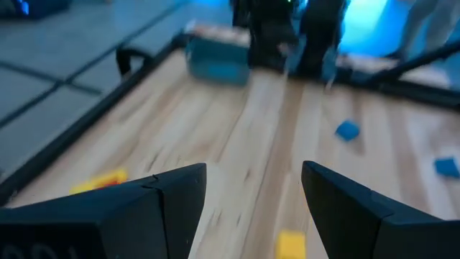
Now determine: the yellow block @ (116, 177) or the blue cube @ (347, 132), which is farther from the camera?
the blue cube
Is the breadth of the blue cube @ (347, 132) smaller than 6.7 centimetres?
yes
